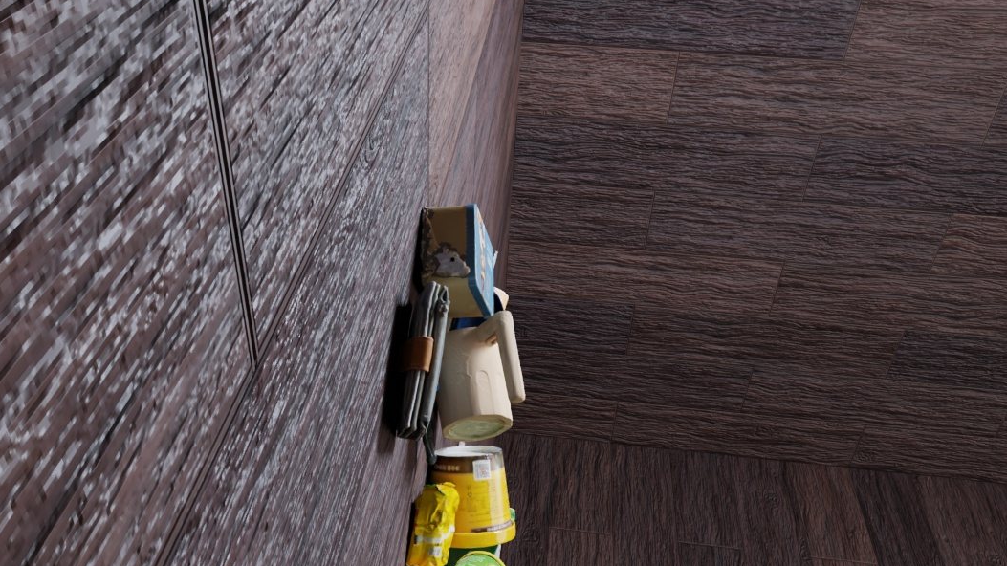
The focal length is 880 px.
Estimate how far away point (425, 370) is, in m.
0.765
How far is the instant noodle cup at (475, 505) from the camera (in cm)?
114.6
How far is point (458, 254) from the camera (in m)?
0.891
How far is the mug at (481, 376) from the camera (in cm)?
96.0
